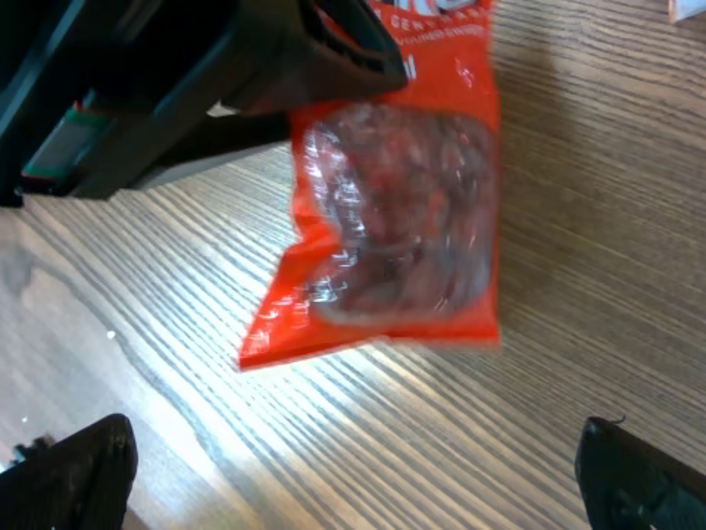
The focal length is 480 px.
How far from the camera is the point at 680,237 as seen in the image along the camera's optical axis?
0.174m

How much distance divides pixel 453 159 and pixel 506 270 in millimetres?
66

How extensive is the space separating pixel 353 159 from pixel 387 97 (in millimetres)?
22

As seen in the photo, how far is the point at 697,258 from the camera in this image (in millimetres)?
171

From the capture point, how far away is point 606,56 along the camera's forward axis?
18.2 cm

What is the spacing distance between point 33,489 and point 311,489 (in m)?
0.209

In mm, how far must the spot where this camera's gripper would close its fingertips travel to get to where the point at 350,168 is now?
84

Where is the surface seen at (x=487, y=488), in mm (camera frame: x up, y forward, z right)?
(-99, 211, 60)

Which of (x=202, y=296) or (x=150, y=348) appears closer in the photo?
(x=202, y=296)

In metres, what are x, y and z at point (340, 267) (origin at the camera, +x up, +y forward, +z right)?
(-0.001, 0.154, -0.004)

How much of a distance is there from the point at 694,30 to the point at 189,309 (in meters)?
0.277

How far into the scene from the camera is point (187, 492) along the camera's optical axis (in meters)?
0.298

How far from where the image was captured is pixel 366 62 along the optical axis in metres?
0.132

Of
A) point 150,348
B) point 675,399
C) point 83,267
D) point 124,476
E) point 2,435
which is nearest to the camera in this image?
point 124,476

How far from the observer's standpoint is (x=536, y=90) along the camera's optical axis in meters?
0.194

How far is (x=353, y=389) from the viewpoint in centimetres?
24.0

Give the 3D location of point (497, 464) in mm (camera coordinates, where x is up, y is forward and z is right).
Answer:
(-87, 208, 64)

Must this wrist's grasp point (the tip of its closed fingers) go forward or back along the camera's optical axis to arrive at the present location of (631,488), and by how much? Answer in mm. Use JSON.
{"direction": "back", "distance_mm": 19}

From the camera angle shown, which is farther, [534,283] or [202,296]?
[202,296]

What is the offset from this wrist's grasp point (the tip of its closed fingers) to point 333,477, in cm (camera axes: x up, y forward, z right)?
(-7.6, 15.3, -1.1)

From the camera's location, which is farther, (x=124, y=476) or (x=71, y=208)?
(x=71, y=208)

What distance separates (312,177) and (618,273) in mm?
124

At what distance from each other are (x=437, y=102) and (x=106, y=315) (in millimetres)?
275

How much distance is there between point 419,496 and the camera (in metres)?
0.226

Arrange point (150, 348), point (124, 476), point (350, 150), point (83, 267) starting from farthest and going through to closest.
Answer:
point (83, 267)
point (150, 348)
point (350, 150)
point (124, 476)

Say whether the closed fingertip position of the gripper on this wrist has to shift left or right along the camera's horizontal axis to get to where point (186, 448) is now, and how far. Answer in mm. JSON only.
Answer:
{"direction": "left", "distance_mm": 104}

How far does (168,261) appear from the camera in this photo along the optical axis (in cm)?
29.6
